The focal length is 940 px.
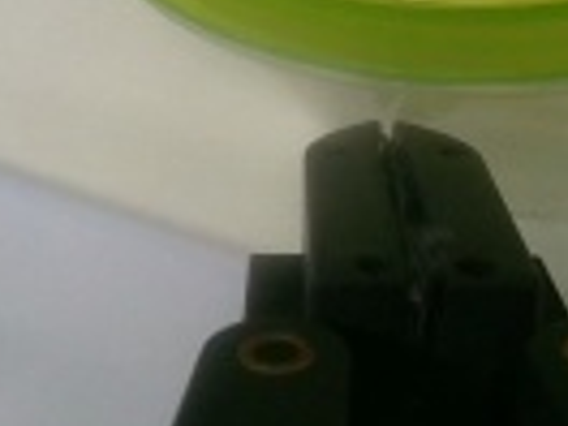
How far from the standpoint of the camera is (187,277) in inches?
6.44

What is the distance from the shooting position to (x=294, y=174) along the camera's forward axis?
15.1 cm

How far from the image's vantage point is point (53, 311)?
16.8cm

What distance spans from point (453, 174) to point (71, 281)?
9.3cm

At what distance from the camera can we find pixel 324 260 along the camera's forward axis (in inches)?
3.34

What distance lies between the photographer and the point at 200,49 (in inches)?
6.61

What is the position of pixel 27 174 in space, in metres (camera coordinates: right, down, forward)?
(-0.046, -0.007, 0.169)

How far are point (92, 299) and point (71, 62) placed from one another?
0.045 meters

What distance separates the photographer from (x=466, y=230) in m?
0.087

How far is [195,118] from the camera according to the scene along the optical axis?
0.162 meters

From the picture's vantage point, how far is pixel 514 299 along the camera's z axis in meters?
0.079

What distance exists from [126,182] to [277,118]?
0.028 meters

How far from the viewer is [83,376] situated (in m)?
0.161

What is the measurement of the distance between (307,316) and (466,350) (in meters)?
0.014

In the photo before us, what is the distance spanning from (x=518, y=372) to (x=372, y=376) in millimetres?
13

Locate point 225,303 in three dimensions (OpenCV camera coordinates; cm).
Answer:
(-1.0, 1.5, 15.9)

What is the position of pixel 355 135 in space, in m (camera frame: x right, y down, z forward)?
(0.009, -0.010, 0.120)
